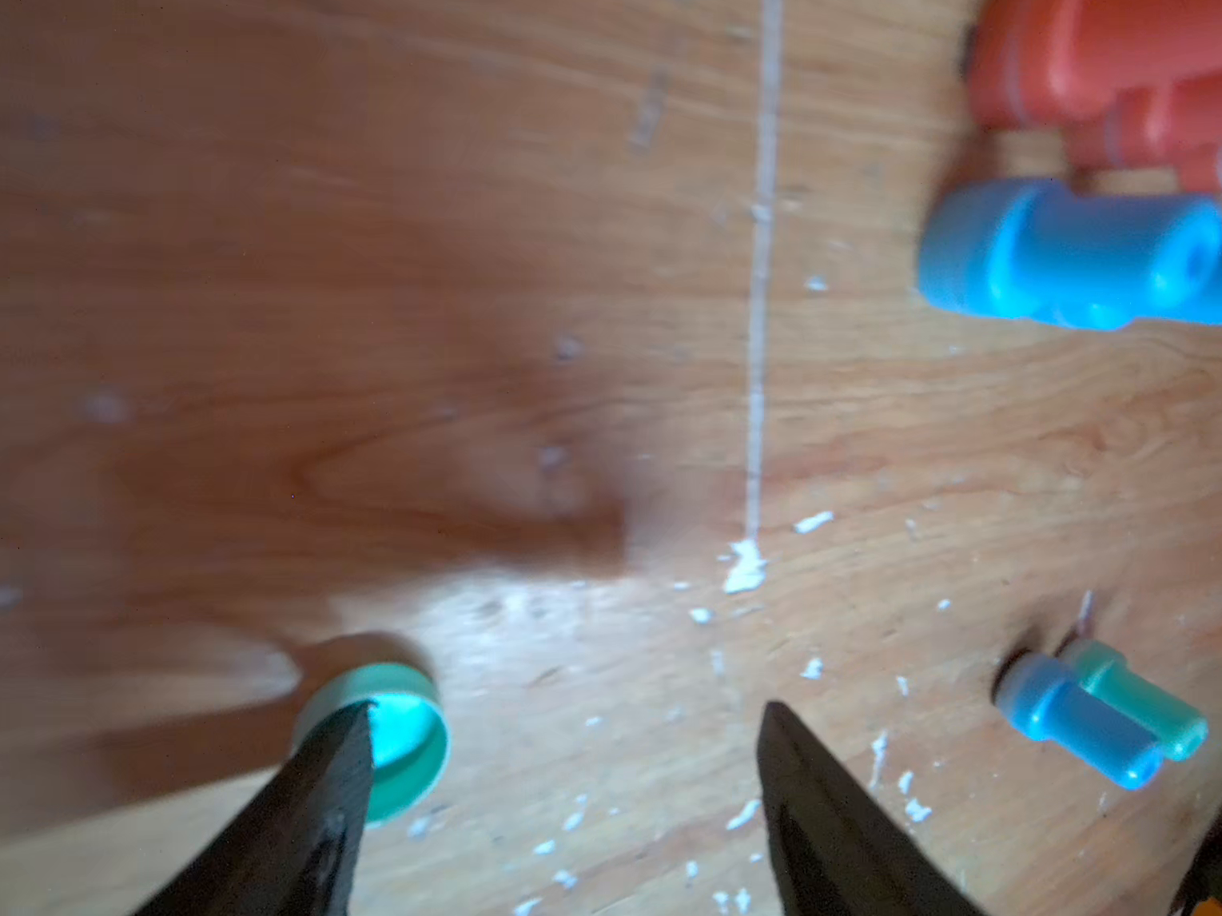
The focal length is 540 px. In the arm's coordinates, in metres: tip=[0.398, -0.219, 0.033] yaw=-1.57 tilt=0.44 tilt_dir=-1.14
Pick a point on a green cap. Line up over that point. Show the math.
Green cap: pixel (411, 750)
Where the gripper would land: (527, 674)
Offset right in the image ≈ -0.024 m
Offset up in the image ≈ -0.008 m
Image right, in the arm's axes = (cos(yaw), sin(yaw)) = (cos(-1.57), sin(-1.57)) = (0.001, -1.000)
Image up, in the arm's axes = (-sin(yaw), cos(yaw)) = (1.000, 0.001)
Move = offset right · image right + offset up · image up = -0.024 · (0.001, -1.000) + (-0.008) · (1.000, 0.001) = (-0.008, 0.024) m
New position = tip + move = (0.398, -0.219) + (-0.008, 0.024) = (0.390, -0.195) m
Distance to move = √((-0.008)² + 0.024²) = 0.025 m
Lined up before the move (within 0.02 m)? 0.025 ≥ 0.02, so no
